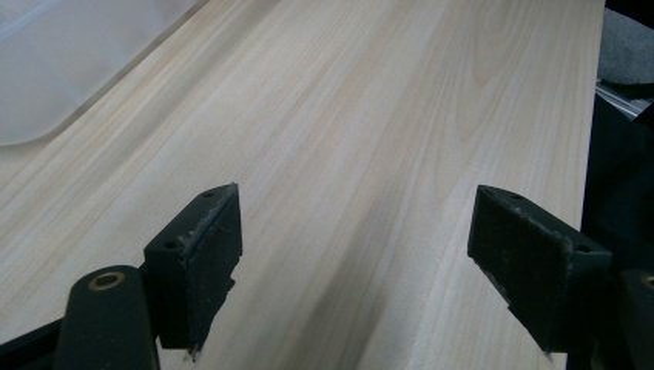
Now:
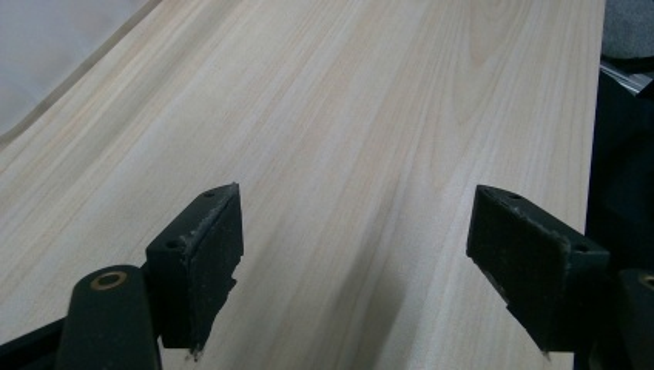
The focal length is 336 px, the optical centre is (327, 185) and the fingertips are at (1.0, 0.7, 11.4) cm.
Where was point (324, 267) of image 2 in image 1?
[333, 268]
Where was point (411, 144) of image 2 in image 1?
[416, 157]
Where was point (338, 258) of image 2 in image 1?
[346, 259]
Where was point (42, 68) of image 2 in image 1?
[84, 76]
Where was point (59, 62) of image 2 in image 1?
[98, 71]
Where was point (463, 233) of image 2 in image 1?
[464, 242]
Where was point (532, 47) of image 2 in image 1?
[532, 71]
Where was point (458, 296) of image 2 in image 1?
[458, 300]
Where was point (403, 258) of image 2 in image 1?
[407, 262]
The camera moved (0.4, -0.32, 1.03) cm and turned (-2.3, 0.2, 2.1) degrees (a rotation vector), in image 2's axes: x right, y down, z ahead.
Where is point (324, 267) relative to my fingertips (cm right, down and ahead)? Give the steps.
In image 1: (333, 268)
Lens distortion: small, but the point shifts too little to triangulate reliably
Estimated depth ≈ 12.7 cm
Right of the camera = (x − centre x) × depth ÷ focal length = (324 − 327) × 12.7 ÷ 336 = -0.1 cm
Down from the camera = (y − centre y) × depth ÷ focal length = (267 − 185) × 12.7 ÷ 336 = 3.1 cm
From the fingertips = (right, down, depth) − fingertips = (-0.1, 3.1, 12.7) − (1.0, 0.7, 11.4) = (-1.1, 2.4, 1.3) cm
Is that point where the fingertips would close? no
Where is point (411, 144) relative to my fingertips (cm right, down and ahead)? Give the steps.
In image 1: (416, 157)
Lens distortion: small
Corrected for the turn = (416, 157) rotated by (2.3, -0.2, -2.1) degrees = (414, 140)
Parallax in y = 140 − 144 = -4 px, too small to triangulate
Estimated depth ≈ 15.4 cm
Right of the camera = (x − centre x) × depth ÷ focal length = (411 − 327) × 15.4 ÷ 336 = 3.9 cm
Down from the camera = (y − centre y) × depth ÷ focal length = (144 − 185) × 15.4 ÷ 336 = -1.9 cm
From the fingertips = (right, down, depth) − fingertips = (3.9, -1.9, 15.4) − (1.0, 0.7, 11.4) = (2.9, -2.6, 4.0) cm
Is that point where the fingertips would close? no
